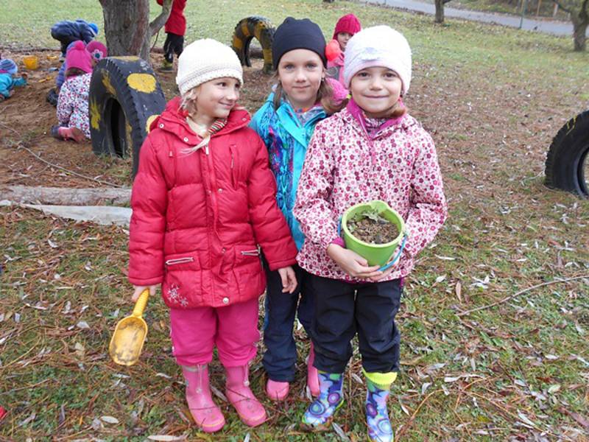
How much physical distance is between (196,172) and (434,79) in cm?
874

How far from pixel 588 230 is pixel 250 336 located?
11.1 feet

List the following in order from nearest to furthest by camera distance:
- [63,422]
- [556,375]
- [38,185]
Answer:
[63,422], [556,375], [38,185]

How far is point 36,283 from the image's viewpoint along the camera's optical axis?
3273 millimetres

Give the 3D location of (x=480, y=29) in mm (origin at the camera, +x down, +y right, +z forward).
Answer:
(-6802, 6619, 18062)

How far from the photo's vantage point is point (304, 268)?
2.12 m

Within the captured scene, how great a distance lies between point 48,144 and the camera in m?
5.54

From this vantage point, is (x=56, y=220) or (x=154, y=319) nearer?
(x=154, y=319)

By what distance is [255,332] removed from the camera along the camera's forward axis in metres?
2.39

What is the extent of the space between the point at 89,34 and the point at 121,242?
5610 millimetres

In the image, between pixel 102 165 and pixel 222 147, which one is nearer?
pixel 222 147

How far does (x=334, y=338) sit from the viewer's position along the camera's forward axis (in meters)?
2.22

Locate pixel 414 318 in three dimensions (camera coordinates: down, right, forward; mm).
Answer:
(615, 754, 3197)

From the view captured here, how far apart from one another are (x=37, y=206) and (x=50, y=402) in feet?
6.71

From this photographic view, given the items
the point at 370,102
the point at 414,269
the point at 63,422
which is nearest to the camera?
the point at 370,102

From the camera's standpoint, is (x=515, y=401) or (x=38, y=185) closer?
(x=515, y=401)

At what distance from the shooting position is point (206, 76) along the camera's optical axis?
2.02 metres

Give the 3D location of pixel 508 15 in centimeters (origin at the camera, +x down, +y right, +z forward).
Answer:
(-928, 965, 2289)

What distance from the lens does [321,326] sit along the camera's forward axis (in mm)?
2227

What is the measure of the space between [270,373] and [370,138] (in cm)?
131

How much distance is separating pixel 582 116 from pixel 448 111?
3.09m

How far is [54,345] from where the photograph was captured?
2.82 m

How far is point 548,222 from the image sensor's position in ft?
14.7
